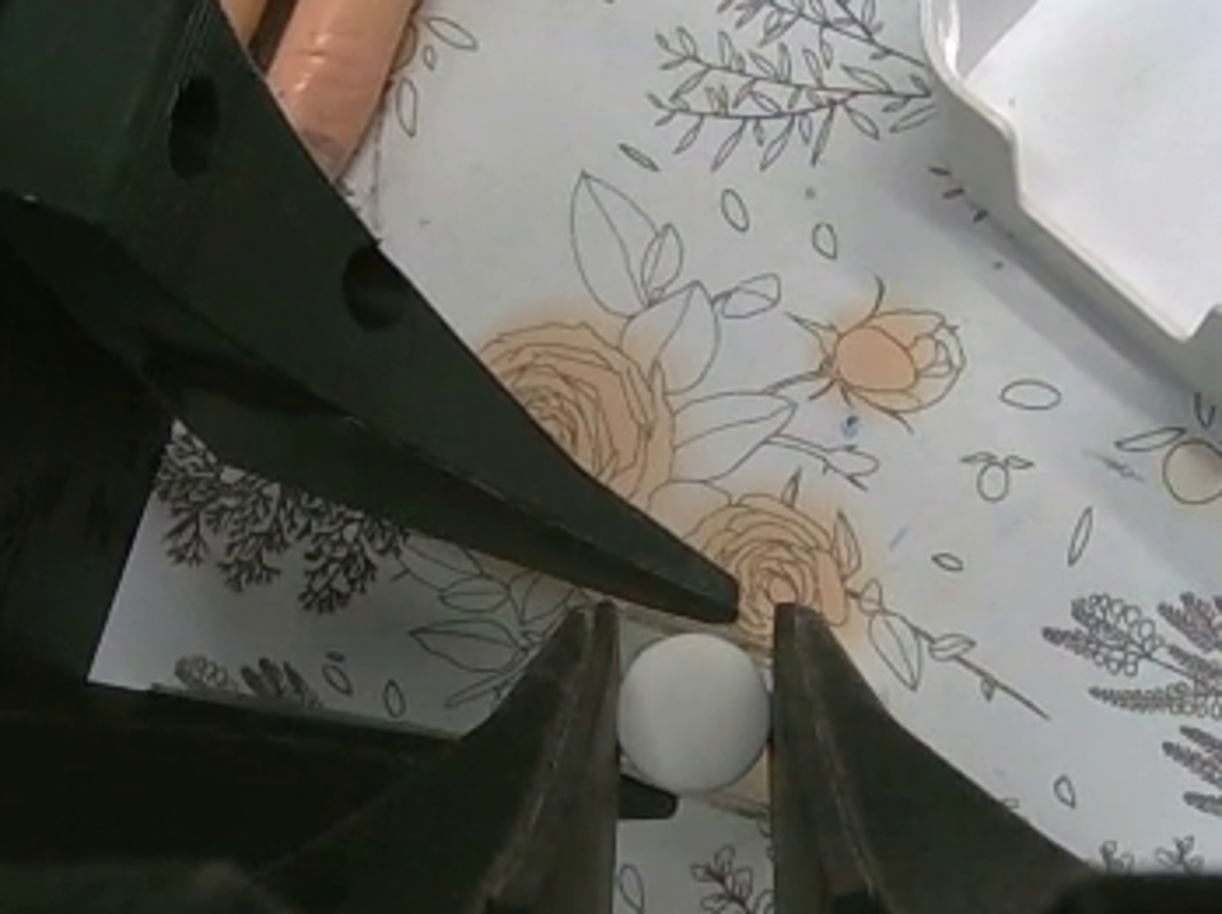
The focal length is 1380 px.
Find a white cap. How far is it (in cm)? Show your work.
Location: (688, 716)
Edge pixels: (693, 632), (693, 796)
Size in the image = 796 - 632 = 164 px
Real size ~ 1.6 cm
Distance = focal length * real size / size in the image = 1380 * 1.6 / 164 = 13.5 cm
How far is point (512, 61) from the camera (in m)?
0.230
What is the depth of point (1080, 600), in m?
0.195
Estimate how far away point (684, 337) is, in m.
0.215
